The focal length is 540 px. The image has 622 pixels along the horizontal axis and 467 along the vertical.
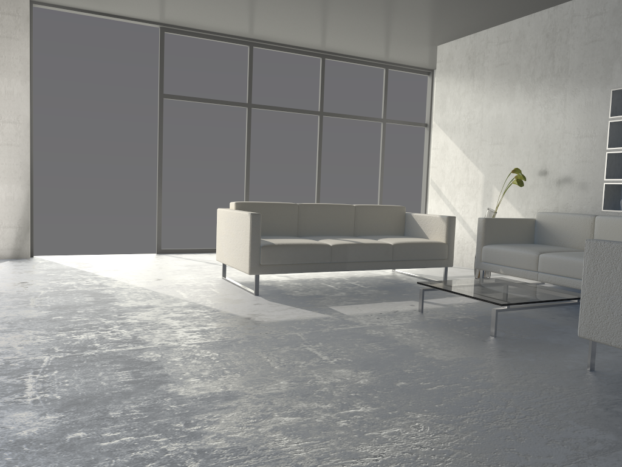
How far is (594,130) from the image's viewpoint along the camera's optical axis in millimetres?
4510

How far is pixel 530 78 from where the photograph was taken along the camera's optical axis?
5.09 meters

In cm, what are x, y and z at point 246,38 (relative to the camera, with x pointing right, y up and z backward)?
(-74, 225, -622)

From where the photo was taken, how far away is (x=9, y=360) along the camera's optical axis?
7.45 feet

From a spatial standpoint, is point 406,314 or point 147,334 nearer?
point 147,334

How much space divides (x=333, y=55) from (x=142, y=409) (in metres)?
5.74

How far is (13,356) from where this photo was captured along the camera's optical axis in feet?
7.64

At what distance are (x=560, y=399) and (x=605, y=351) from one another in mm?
892

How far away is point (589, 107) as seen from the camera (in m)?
4.55

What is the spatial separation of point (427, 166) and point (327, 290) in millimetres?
3973

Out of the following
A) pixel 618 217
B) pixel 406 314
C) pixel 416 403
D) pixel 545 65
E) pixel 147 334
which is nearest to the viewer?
pixel 416 403

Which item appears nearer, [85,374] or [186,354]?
[85,374]

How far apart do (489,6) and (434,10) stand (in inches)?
19.5

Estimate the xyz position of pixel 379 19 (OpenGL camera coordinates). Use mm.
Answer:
(691, 2141, -5402)

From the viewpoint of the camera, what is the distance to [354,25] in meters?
5.63

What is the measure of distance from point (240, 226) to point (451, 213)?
297 centimetres

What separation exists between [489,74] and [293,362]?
4.31 meters

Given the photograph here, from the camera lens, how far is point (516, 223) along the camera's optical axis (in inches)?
183

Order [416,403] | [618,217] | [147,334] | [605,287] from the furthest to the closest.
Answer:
[618,217], [147,334], [605,287], [416,403]

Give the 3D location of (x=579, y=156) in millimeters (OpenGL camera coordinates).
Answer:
(2310, 660, -4629)

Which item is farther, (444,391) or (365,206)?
(365,206)

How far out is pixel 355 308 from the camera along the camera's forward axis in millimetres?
3554

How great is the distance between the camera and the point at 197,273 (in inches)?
187
